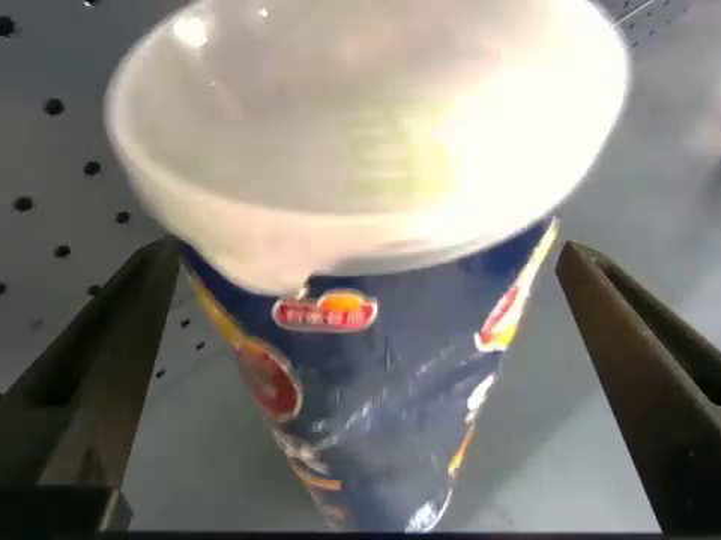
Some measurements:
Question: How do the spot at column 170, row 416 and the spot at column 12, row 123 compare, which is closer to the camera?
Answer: spot at column 12, row 123

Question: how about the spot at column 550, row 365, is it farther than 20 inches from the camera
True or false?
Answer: false

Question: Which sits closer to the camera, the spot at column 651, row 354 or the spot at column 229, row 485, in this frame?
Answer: spot at column 651, row 354

